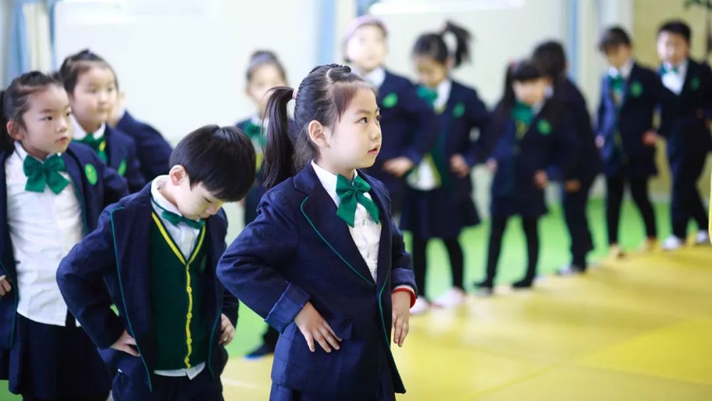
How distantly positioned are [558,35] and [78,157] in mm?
7614

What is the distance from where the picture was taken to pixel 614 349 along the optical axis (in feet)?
14.9

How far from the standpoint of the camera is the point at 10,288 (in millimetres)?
3227

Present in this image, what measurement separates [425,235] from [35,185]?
8.35 feet

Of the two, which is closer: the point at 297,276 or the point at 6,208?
the point at 297,276

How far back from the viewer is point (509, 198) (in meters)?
5.82

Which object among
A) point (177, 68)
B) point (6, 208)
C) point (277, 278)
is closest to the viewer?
point (277, 278)

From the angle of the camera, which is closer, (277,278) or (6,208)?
(277,278)

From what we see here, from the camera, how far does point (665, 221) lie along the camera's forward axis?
29.3 ft

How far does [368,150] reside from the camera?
7.98 feet

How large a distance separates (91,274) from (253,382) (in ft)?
4.83

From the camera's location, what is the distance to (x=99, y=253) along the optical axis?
2.67 metres

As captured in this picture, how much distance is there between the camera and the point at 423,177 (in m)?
5.30

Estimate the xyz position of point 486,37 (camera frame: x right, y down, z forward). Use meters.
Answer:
(1.21, -1.51, 9.20)

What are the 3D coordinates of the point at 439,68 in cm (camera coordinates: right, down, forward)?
(45, -72, 540)

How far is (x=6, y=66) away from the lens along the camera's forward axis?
5.37m

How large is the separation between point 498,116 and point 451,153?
48cm

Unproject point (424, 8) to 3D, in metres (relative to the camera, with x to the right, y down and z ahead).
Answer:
(0.58, -1.64, 8.47)

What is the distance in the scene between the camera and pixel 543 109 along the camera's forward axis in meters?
5.89

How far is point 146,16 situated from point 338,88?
4025 millimetres

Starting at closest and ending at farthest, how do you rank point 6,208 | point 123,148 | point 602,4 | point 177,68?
point 6,208 → point 123,148 → point 177,68 → point 602,4

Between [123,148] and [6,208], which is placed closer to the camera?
[6,208]

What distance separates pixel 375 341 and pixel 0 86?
11.9ft
